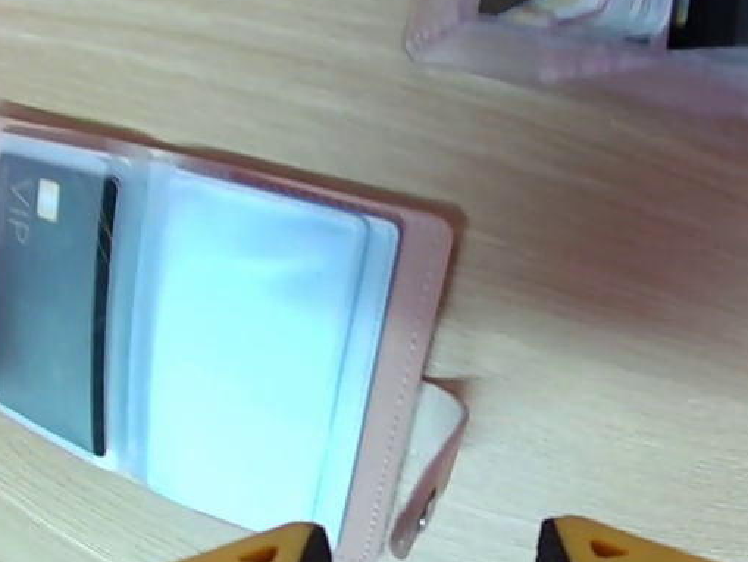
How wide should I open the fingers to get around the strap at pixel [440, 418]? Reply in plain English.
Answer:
1.3 centimetres, roughly.
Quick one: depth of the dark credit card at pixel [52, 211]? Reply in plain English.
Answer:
15.5 centimetres.
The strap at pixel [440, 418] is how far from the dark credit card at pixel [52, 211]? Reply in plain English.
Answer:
~12.4 centimetres
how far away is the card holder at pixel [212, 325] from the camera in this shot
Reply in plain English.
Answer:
Somewhere near 16.1 centimetres.
